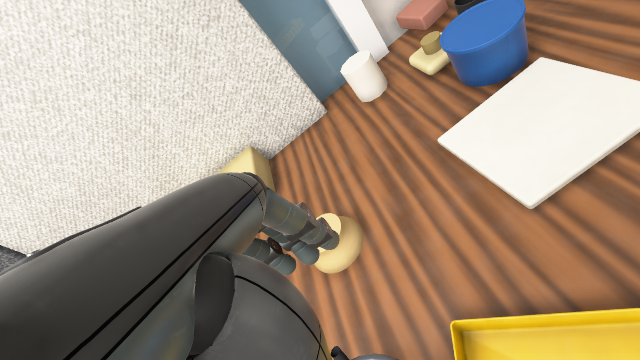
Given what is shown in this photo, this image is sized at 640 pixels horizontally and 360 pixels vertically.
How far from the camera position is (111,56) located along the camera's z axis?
796mm

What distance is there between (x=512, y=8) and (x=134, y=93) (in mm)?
939

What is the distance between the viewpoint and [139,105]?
879 millimetres

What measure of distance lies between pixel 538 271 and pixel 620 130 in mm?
245

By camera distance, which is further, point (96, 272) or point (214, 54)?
point (214, 54)

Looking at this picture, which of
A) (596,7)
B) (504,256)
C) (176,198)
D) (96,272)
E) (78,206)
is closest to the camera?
(96,272)

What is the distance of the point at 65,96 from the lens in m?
0.820

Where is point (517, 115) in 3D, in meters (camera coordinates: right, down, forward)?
(0.367, -0.120, 0.572)

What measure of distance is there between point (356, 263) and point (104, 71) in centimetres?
80.8

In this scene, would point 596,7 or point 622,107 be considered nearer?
point 622,107

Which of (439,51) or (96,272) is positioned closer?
(96,272)

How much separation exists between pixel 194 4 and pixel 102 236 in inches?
34.71

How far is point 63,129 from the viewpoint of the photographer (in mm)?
864

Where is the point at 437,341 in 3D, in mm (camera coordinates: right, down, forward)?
(172, 236, 451)

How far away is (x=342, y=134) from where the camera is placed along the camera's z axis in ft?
2.984

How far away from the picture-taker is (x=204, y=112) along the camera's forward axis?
937mm

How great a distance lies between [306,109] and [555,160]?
704 millimetres

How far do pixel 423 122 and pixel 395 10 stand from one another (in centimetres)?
54.7

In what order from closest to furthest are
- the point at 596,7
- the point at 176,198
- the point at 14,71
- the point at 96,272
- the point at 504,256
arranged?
the point at 96,272
the point at 176,198
the point at 504,256
the point at 596,7
the point at 14,71

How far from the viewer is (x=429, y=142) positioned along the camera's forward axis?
0.687m

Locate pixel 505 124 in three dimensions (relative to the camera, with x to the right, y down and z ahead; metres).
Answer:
(0.347, -0.104, 0.576)

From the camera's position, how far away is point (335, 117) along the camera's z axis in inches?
38.96

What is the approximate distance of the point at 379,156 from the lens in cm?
75.8
